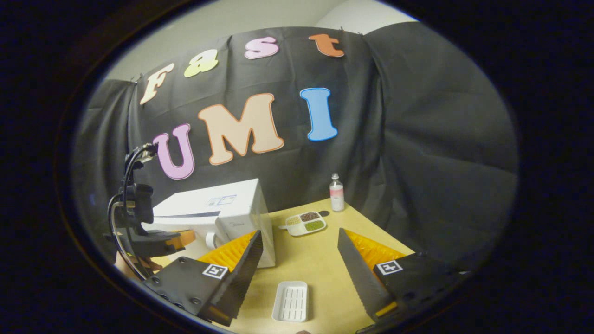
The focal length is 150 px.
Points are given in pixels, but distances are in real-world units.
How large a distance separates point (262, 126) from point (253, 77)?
29.6 cm

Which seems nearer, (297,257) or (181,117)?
(297,257)

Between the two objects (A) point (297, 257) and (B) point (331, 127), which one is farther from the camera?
(B) point (331, 127)

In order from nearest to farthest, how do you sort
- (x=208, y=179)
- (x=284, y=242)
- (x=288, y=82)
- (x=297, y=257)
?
(x=297, y=257)
(x=284, y=242)
(x=288, y=82)
(x=208, y=179)

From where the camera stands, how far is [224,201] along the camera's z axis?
0.375 m

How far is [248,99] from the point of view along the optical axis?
1.909 feet

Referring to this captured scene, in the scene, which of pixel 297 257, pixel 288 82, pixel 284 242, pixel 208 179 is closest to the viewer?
pixel 297 257

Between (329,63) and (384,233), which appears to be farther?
(329,63)

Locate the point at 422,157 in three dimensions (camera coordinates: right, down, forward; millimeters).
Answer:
(641, -80, 552)

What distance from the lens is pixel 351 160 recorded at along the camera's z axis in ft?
2.530

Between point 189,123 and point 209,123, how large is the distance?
0.129 m

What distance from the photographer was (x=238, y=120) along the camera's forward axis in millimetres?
601

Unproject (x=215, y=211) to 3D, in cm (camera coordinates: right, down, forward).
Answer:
(-20.2, 11.4, 31.7)

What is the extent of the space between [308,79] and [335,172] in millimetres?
569

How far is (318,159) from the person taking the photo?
2.424 ft

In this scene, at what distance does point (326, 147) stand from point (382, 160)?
40.3 centimetres

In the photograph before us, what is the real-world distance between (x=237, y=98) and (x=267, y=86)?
15.7cm

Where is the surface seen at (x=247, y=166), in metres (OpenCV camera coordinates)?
(-0.232, -0.026, 0.672)

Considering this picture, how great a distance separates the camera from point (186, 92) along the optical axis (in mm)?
503

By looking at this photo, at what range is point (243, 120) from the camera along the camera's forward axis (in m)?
0.606

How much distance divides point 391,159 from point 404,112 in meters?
0.337

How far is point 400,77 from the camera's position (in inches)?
20.38

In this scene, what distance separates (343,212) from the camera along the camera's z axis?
24.90 inches
